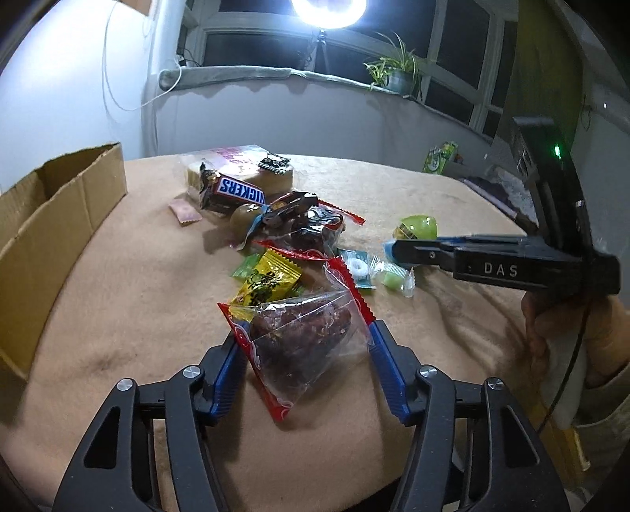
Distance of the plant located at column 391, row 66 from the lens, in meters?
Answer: Approximately 0.610 meters.
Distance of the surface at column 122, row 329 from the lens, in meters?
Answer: Approximately 0.105 meters.
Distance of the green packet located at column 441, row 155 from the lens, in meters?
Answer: Approximately 0.850 meters.
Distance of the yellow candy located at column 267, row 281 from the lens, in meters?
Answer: Approximately 0.139 meters.
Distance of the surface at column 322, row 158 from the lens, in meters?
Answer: Approximately 0.404 meters.
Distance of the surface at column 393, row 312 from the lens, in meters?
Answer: Approximately 0.152 meters.
